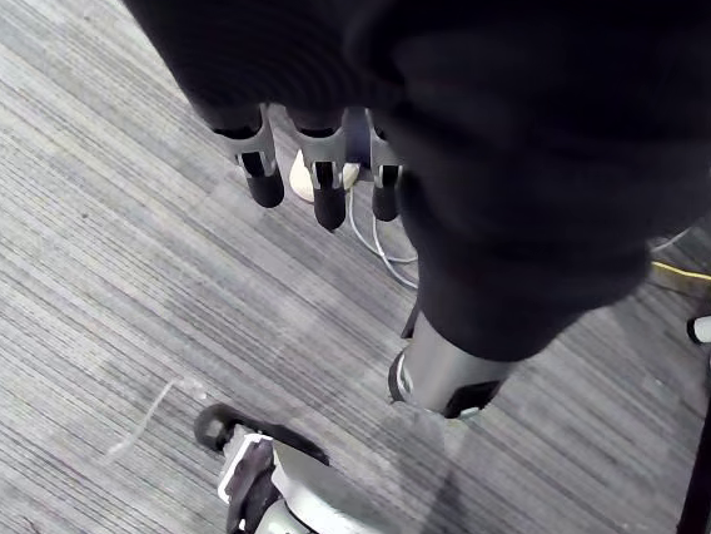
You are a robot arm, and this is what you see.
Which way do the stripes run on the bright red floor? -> The floor isn't bright red but grey, and its stripes run diagonally down from left to right.
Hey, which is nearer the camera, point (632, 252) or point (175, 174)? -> Point (632, 252) is closer to the camera.
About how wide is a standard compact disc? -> About 12 cm across
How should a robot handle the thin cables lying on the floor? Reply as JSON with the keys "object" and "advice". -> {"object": "thin cables", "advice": "Lift them gently without pulling hard or bending them sharply, and avoid snagging them."}
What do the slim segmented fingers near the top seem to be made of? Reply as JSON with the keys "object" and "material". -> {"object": "segmented fingers", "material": "metal or hard plastic"}
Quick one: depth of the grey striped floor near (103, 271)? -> Somewhere near 55.3 cm.
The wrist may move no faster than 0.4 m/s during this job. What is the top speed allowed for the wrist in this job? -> The wrist may move at up to 0.4 m/s.
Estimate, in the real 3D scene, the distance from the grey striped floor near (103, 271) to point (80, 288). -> It's about 3.5 cm.
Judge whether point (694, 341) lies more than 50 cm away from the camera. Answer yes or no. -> yes
